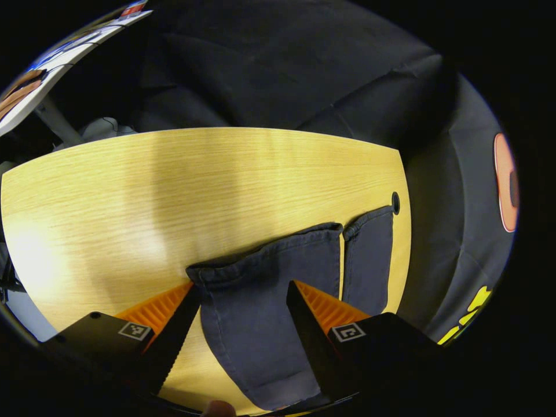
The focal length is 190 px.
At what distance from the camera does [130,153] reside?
107 mm

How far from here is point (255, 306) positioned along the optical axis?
156mm

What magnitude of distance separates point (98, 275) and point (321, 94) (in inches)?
27.42

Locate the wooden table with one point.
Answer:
(123, 191)

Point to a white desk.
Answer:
(54, 63)

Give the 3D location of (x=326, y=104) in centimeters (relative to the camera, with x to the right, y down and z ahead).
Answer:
(18.4, -40.3, 53.3)

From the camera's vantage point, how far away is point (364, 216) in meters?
0.260

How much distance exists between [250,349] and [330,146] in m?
0.306

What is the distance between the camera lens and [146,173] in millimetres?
116

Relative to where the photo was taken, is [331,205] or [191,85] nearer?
[331,205]

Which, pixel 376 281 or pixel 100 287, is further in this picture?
pixel 376 281

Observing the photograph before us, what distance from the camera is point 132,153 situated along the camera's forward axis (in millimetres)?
109

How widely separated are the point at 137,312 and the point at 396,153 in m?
0.576

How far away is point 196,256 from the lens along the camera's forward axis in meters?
0.135

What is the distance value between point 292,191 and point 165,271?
14.8 cm

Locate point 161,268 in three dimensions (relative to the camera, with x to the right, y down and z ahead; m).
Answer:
(-0.090, 0.054, 0.118)

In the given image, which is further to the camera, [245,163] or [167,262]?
[245,163]

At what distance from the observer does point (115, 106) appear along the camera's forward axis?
474mm

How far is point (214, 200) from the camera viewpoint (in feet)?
0.482
